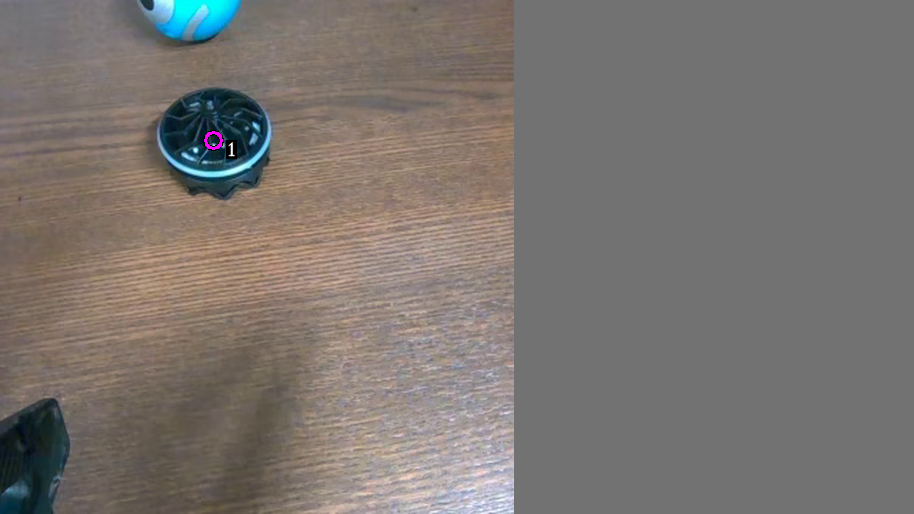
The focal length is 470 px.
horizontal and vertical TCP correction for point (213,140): 0.035 m to the left, 0.032 m up.
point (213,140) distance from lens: 0.209 m.
